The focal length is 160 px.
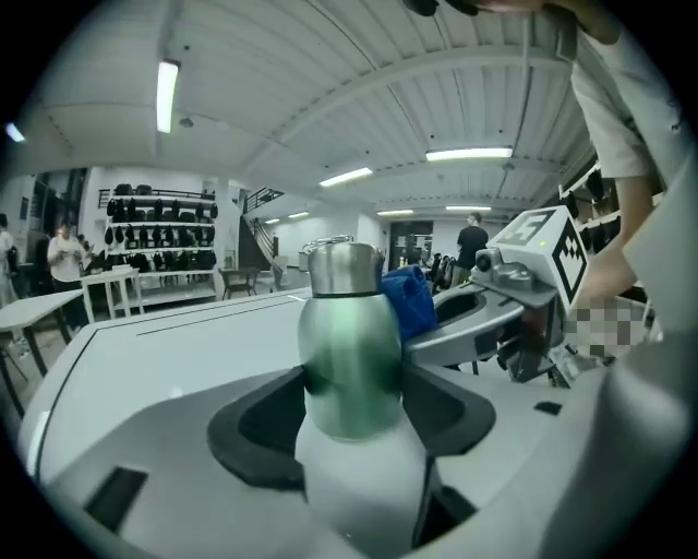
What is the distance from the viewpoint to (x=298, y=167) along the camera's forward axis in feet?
9.702

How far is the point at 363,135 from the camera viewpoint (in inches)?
79.77

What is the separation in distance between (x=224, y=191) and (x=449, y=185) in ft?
16.280

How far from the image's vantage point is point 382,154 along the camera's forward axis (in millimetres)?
2485

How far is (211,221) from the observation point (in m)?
2.320

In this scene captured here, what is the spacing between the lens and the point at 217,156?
218.3 cm

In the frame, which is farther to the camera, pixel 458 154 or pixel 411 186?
pixel 411 186

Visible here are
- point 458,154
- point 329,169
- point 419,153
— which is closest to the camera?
point 458,154

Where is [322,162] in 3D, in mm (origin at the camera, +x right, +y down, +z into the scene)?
(-581, -2376, 2795)

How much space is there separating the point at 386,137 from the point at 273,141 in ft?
5.592

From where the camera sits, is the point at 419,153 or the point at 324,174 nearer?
the point at 419,153

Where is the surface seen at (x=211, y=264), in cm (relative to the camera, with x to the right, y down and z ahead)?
(-247.8, -31.5, 237.5)

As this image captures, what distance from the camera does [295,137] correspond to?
2.013m

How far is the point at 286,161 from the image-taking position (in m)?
2.693

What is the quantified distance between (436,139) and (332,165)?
200.6 centimetres

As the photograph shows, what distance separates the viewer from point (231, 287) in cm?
236.0

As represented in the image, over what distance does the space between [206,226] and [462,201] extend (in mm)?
5845
